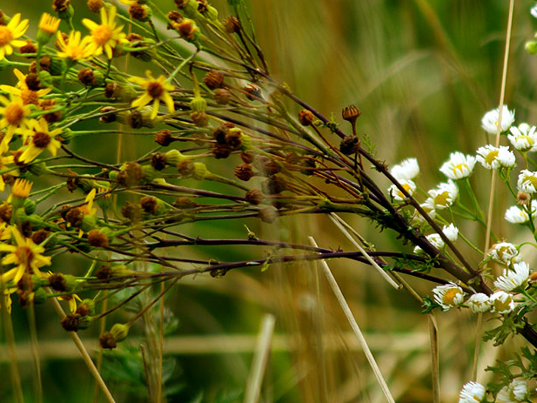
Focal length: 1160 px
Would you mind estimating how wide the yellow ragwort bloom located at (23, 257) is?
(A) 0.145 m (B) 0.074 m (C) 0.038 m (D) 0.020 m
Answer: D
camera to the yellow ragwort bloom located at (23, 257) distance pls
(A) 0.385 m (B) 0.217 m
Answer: A
